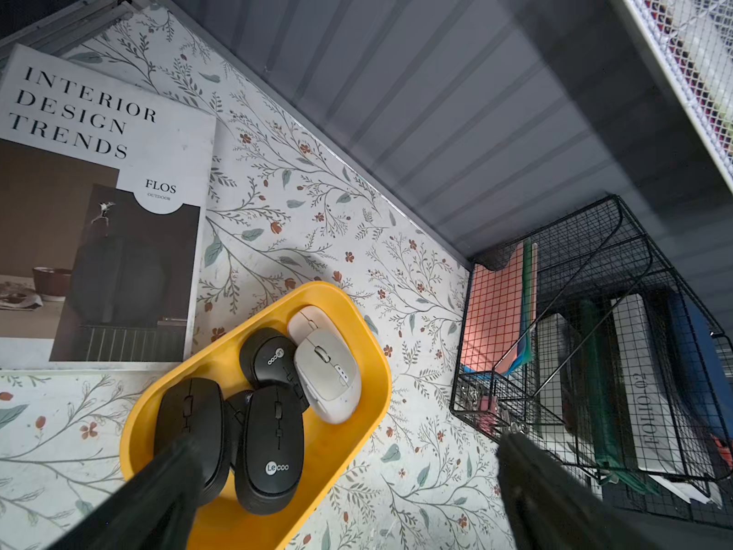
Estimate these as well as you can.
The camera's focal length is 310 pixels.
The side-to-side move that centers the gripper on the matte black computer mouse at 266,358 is 0.084m to the left.
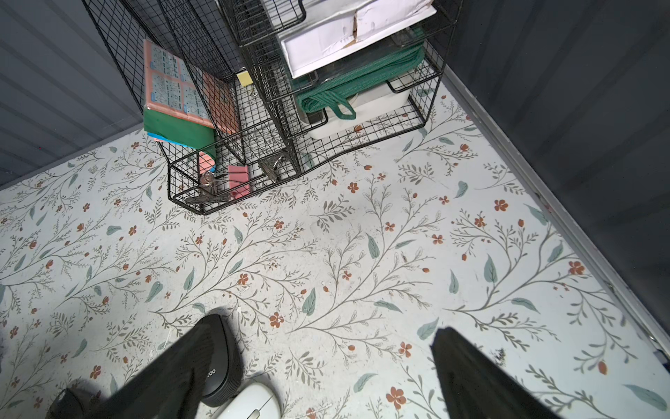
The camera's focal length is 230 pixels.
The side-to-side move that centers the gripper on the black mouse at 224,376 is 0.123m to the left.
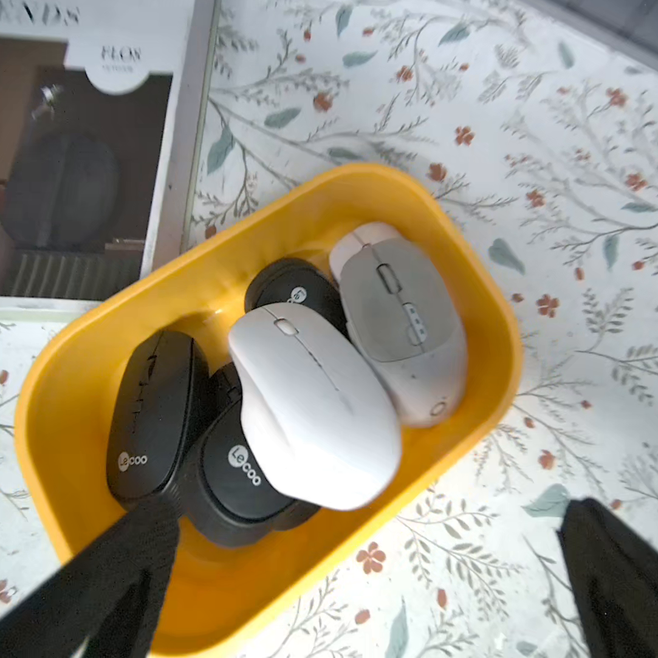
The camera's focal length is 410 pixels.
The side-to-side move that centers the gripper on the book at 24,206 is 0.215m to the left.
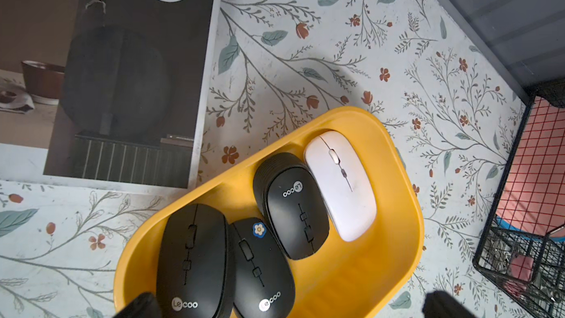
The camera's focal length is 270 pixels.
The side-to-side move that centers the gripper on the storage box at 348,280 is 0.060m to the right.
